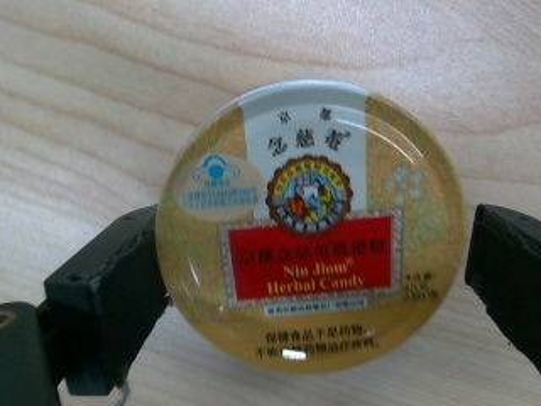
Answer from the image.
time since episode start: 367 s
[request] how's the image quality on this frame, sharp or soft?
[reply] It's a bit soft and grainy, but the larger print is still readable.
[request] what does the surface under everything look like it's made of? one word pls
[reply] Wood
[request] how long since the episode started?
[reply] It's been 367 s since the episode started.
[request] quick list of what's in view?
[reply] A round Nin Jiom Herbal Candy tin, black gripper fingers on both sides, and a light wood-grain surface.
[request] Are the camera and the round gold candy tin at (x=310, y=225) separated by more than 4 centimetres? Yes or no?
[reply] yes
